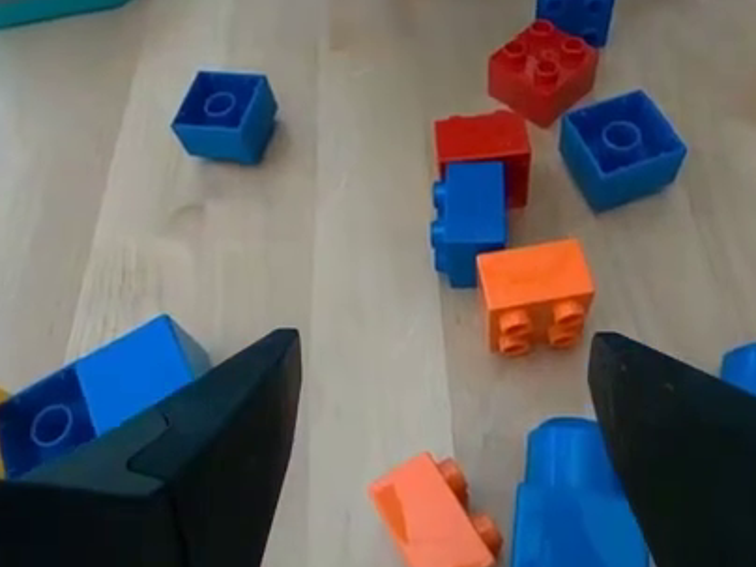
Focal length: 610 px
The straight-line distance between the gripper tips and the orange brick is seventy-five millimetres.
